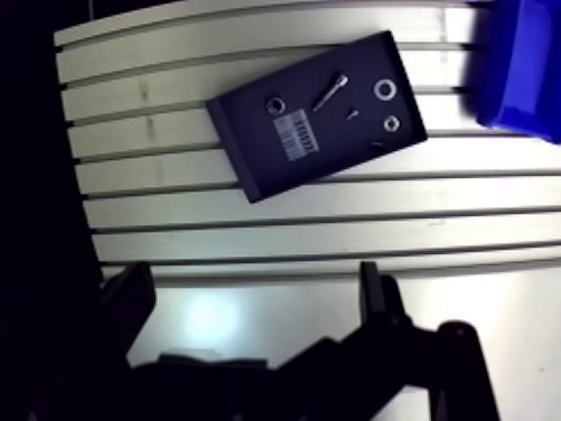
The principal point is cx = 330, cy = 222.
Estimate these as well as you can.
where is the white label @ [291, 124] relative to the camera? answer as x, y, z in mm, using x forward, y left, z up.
465, 43, 107
